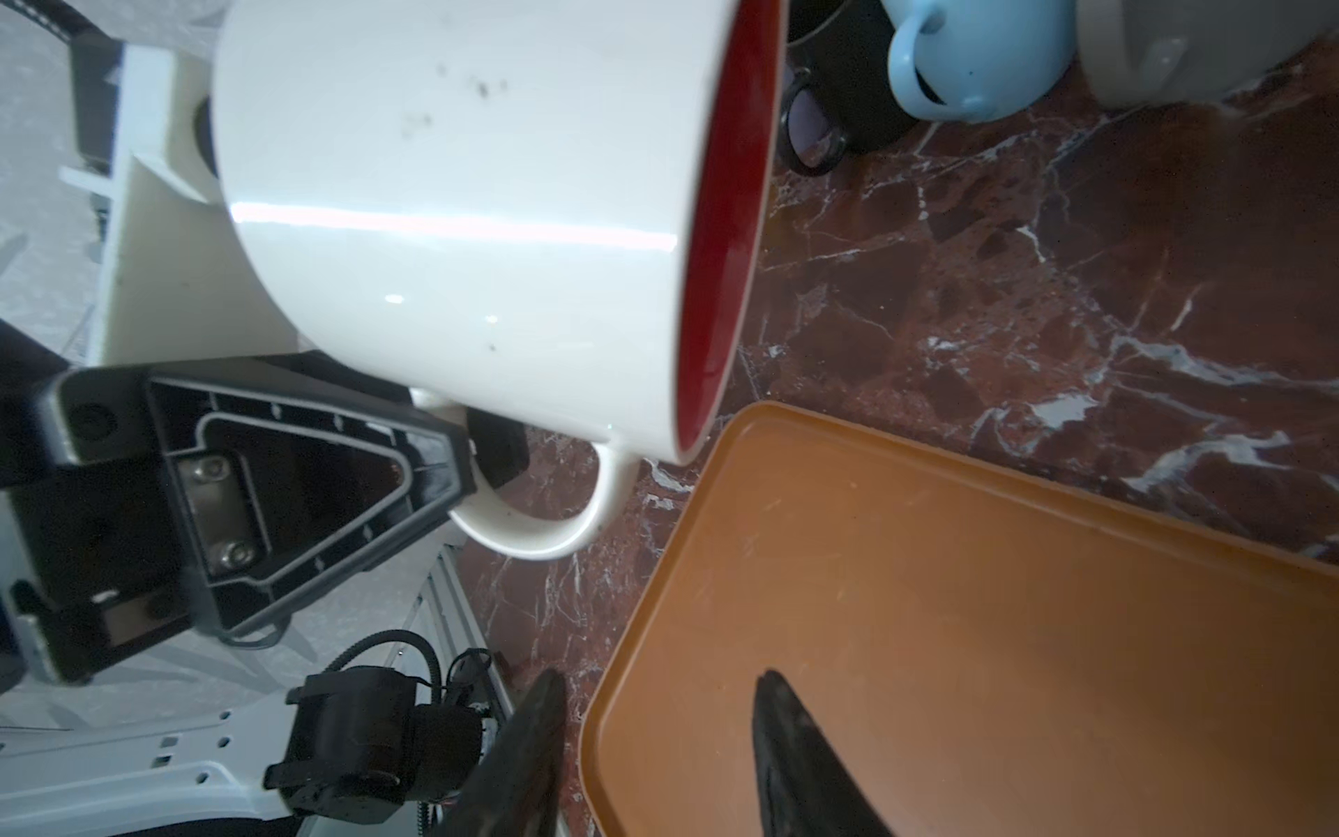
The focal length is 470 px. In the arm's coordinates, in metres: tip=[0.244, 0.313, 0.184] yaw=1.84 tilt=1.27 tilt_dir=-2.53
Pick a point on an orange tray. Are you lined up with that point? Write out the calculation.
Orange tray: pixel (1015, 616)
Spot straight below the gripper: (955, 745)
Error right in the image ≈ 0.038 m
Error up in the image ≈ 0.039 m
Image right, in the arm's axes = (cos(yaw), sin(yaw)) = (cos(1.84), sin(1.84)) = (-0.266, 0.964)
Image up, in the arm's axes = (-sin(yaw), cos(yaw)) = (-0.964, -0.266)
Move = error right × image right + error up × image up = 0.038 × (-0.266, 0.964) + 0.039 × (-0.964, -0.266) = (-0.048, 0.026) m
Goal = tip + move = (0.244, 0.313) + (-0.048, 0.026) = (0.196, 0.339) m
Distance to move = √((-0.048)² + 0.026²) = 0.055 m
Lined up (within 0.02 m)? 0.055 ≥ 0.02, so no
